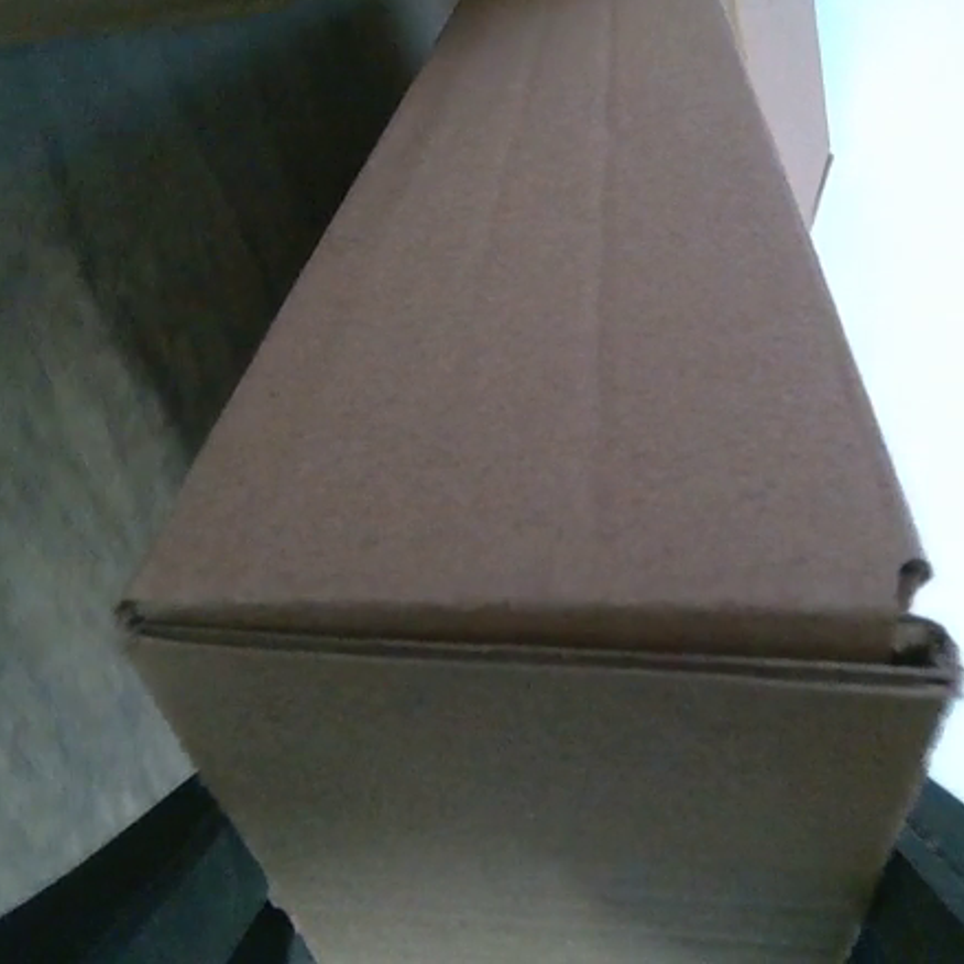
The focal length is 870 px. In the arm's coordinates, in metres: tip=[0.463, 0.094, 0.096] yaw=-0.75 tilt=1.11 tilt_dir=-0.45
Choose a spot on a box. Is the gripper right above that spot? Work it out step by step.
Box: pixel (524, 634)
Spot straight below the gripper: (71, 626)
Gap right in the picture ≈ -0.033 m, ignoring height (the point only appears right of the landing spot because of the viewpoint)
Gap up in the picture ≈ 0.029 m
Picture right, in the arm's axes = (cos(yaw), sin(yaw)) = (cos(-0.75), sin(-0.75)) = (0.732, -0.682)
Picture up, in the arm's axes = (-sin(yaw), cos(yaw)) = (0.682, 0.732)
Move = gap right × picture right + gap up × picture up = -0.033 × (0.732, -0.682) + 0.029 × (0.682, 0.732) = (-0.004, 0.044) m
Target = tip + move = (0.463, 0.094) + (-0.004, 0.044) = (0.459, 0.138) m
Length of the move = √((-0.004)² + 0.044²) = 0.044 m
Lined up (within 0.02 m)? 0.044 ≥ 0.02, so no
